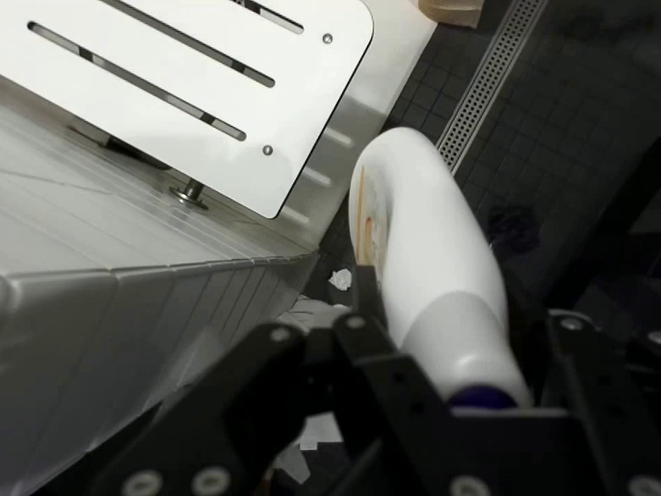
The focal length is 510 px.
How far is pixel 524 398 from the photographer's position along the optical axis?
116 millimetres

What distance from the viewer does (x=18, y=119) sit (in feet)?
2.42

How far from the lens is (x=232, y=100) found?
746 millimetres

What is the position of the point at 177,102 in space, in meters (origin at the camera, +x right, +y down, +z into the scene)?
(-0.227, -0.217, 0.759)

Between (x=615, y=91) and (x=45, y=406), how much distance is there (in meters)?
1.31

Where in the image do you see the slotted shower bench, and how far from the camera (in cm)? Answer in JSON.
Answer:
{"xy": [180, 68], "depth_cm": 75.2}

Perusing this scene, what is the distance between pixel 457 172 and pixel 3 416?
3.664 feet

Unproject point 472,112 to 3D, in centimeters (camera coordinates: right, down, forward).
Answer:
(34.3, -32.7, 120.8)

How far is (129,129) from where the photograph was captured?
0.76 m

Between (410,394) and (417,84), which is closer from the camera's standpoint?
(410,394)

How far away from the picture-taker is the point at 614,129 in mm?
1174

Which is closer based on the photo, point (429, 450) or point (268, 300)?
point (429, 450)

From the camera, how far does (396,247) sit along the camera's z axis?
159mm

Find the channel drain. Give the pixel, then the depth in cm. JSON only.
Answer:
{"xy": [490, 76], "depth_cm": 120.3}

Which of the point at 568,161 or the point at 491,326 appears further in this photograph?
the point at 568,161

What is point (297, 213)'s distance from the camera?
4.111 feet

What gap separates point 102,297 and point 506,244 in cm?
107.6

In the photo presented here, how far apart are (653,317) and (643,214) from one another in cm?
22.8

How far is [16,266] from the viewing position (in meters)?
0.21
